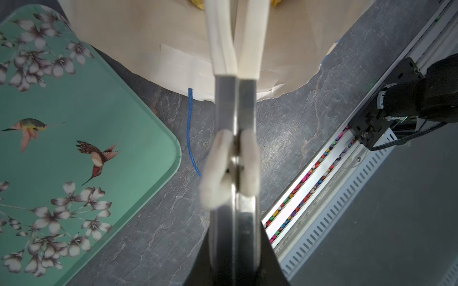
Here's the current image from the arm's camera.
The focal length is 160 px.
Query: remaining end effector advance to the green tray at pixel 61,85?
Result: Estimated 199 millimeters.
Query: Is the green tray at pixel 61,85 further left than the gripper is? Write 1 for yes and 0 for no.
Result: 1
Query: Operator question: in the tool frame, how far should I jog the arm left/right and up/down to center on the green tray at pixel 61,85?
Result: It's 260 millimeters left and 48 millimeters up.
